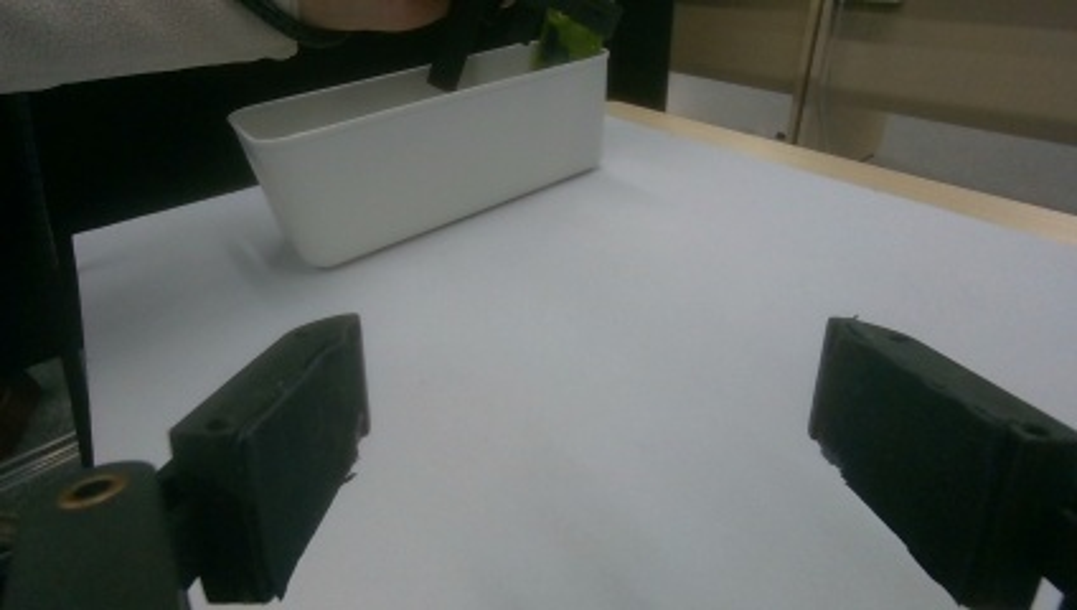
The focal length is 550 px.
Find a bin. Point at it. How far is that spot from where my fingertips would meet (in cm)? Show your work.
Where the fingertips would meet: at (581, 337), depth ≈ 11.2 cm
Bin: at (420, 166), depth ≈ 37.3 cm
Ahead = object depth - fingertip depth = 37.3 - 11.2 = 26.1 cm
Right of the fingertips ≈ -8.8 cm
Down from the fingertips ≈ -10.0 cm
Distance = √(ahead² + right² + down²) = √(26.1² + (-8.8)² + (-10.0)²) = 29.3 cm
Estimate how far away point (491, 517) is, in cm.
21.5
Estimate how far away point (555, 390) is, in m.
0.269
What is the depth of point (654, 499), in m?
0.216
